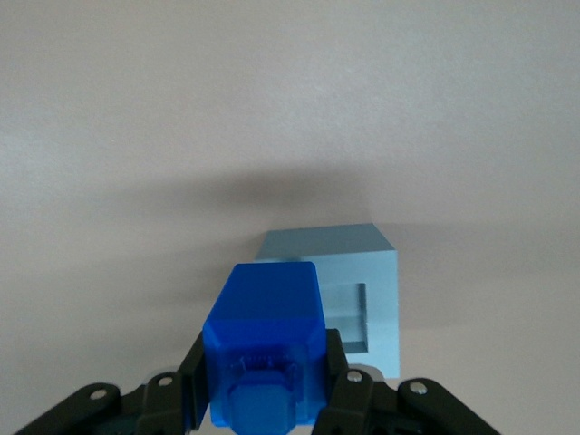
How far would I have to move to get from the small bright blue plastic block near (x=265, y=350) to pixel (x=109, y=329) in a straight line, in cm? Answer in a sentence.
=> In the real scene, the small bright blue plastic block near (x=265, y=350) and pixel (x=109, y=329) are separated by 26.3 centimeters, point to point.
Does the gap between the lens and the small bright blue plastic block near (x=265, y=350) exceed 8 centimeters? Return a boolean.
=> True
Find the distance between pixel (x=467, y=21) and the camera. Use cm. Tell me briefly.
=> The distance between the lens and pixel (x=467, y=21) is 26.4 centimeters.
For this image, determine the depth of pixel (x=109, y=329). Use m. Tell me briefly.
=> The distance from the camera to pixel (x=109, y=329) is 0.323 meters.
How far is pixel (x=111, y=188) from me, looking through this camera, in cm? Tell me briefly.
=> Pixel (x=111, y=188) appears at a camera distance of 29.7 centimeters.
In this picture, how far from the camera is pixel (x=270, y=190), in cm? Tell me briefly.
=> Pixel (x=270, y=190) has a depth from the camera of 29.4 centimeters.
